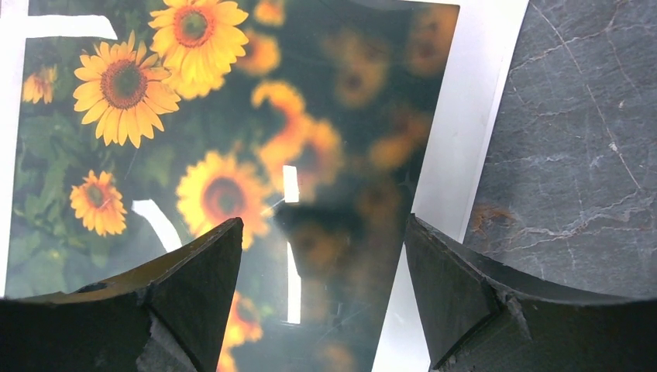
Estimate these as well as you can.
Question: From this vantage point, how far off is the spot at x=531, y=198, in cm? Just the number.
Answer: 14.1

Question: What is the distance between the camera and the spot at x=120, y=270, in cm? Just the number.
Answer: 20.3

Question: How far is the spot at x=588, y=252 from where the picture was taken, in cm? Just the number.
Answer: 13.7

Question: What's the camera's distance to the spot at x=46, y=67, in cm? Just the number.
Answer: 20.9

Question: Estimate the camera's range to the spot at x=277, y=126. (Unit: cm) Just the number.
Answer: 16.8

